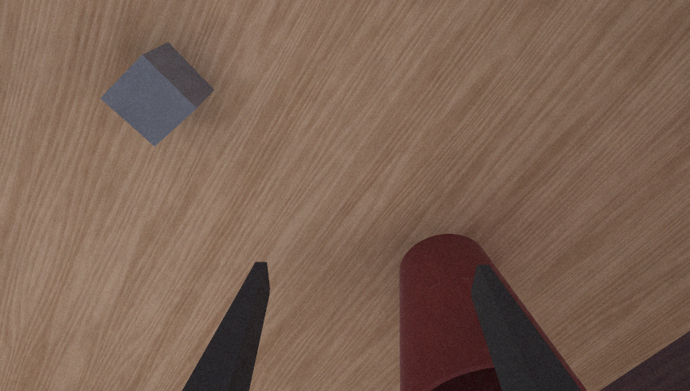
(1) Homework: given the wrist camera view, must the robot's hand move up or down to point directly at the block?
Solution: up
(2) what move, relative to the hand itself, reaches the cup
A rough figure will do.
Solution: right: 4 cm / down: 5 cm / forward: 2 cm
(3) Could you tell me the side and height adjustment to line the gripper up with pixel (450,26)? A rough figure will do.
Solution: right: 4 cm / up: 7 cm
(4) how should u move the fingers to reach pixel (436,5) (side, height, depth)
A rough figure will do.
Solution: right: 3 cm / up: 8 cm / forward: 10 cm
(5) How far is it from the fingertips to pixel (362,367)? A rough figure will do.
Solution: 21 cm
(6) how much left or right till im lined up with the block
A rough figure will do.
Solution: left: 10 cm
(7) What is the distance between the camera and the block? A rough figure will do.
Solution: 18 cm
